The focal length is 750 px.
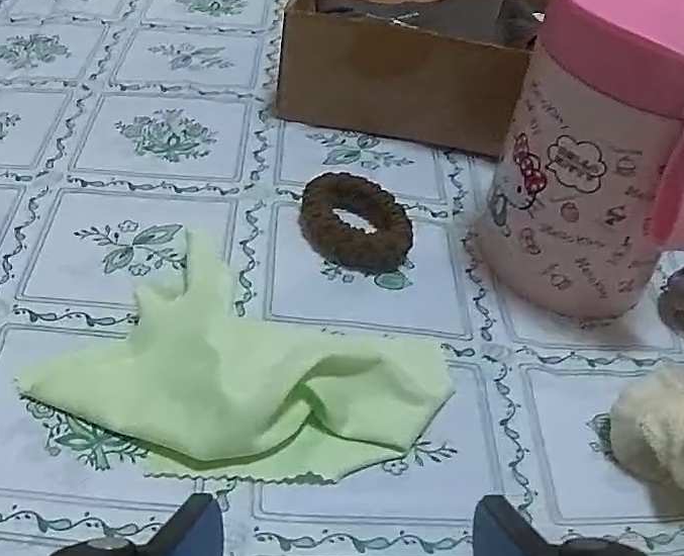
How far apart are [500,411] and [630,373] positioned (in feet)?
0.221

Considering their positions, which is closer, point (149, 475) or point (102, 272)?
point (149, 475)

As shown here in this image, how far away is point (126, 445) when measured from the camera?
0.242m

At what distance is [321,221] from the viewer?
320 millimetres

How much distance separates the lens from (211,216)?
33.2 centimetres

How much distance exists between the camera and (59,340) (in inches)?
10.63

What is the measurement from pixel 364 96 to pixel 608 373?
18.5cm

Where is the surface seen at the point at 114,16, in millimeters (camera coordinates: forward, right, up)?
(467, -151, 176)

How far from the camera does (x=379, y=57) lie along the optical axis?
36.3cm

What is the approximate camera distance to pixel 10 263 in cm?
29.6

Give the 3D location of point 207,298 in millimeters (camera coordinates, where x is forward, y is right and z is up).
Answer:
(277, -50, -7)

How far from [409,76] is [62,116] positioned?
0.598 feet

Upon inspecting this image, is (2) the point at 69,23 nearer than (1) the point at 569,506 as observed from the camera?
No

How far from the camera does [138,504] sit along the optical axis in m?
0.227

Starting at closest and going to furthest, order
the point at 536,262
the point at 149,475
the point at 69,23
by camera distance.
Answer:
the point at 149,475, the point at 536,262, the point at 69,23

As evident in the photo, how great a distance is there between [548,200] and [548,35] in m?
0.067

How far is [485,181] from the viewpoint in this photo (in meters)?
0.385

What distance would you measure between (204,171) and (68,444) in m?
0.161

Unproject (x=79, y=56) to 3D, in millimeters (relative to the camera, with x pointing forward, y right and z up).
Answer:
(425, -159, 136)

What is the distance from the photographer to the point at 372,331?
0.296 m

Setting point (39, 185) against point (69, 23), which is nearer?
point (39, 185)

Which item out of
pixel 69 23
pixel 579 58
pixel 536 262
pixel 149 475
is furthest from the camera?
pixel 69 23

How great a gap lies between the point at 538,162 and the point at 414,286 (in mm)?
74
